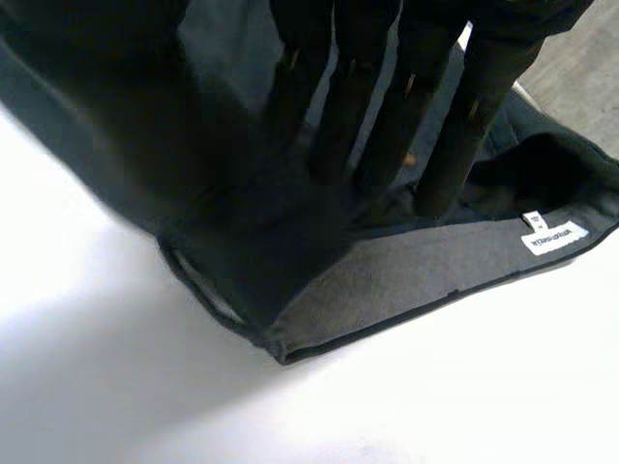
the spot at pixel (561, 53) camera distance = 0.58 m
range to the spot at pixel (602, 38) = 0.54 m
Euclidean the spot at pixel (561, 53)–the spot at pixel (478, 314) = 0.54 m
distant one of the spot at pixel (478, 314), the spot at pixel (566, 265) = The spot at pixel (566, 265)
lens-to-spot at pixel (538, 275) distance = 0.29 m
